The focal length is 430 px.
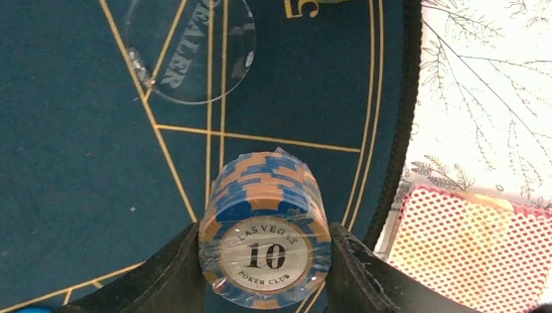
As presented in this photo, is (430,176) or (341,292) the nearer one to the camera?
(341,292)

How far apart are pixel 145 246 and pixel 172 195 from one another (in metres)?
0.035

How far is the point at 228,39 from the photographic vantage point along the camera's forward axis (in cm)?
21.4

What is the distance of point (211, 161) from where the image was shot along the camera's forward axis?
23.1 centimetres

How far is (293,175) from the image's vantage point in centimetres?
13.7

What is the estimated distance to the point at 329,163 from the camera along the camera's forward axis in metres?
0.234

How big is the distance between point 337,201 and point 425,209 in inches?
1.86

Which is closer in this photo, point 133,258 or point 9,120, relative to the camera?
point 9,120

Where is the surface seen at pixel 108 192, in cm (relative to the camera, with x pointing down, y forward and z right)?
(2.0, 23.2, -9.1)

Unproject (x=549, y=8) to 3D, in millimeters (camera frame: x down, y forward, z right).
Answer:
(-76, 226, 141)

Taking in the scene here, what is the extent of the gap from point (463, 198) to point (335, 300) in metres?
0.139

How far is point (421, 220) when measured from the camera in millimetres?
232

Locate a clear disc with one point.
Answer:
[189,35]

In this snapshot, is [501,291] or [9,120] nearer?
[9,120]

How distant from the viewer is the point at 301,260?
0.128 m

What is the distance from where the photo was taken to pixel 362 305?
86 millimetres

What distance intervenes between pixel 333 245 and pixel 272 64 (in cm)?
12.2

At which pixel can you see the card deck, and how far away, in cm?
(479, 248), 23.6 cm

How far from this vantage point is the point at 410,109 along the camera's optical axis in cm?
23.0
